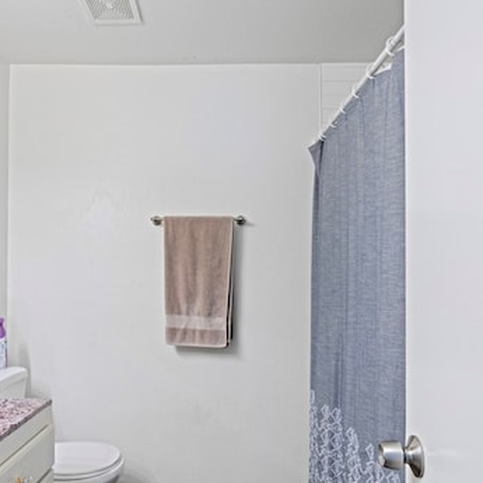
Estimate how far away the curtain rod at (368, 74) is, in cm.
133.3
